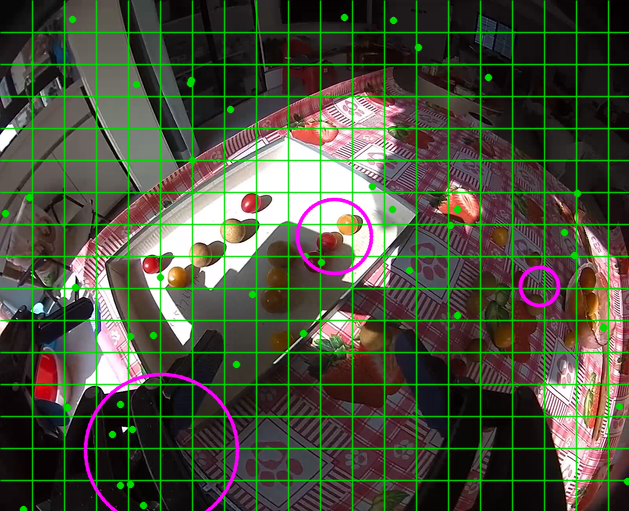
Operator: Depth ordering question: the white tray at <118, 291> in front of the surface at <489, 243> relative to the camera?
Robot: Yes.
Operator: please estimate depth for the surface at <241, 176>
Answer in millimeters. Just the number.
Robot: 284
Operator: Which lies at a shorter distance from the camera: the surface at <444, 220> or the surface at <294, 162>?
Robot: surface at <444, 220>
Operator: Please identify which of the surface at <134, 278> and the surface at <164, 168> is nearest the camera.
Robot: surface at <134, 278>
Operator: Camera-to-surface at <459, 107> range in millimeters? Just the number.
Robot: 1092
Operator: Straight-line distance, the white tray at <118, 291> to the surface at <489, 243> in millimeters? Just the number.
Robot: 438
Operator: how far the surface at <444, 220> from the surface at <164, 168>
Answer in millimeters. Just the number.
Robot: 1432
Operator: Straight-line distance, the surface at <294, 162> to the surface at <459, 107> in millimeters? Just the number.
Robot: 1581
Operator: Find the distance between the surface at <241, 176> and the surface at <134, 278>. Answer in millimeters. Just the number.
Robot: 183
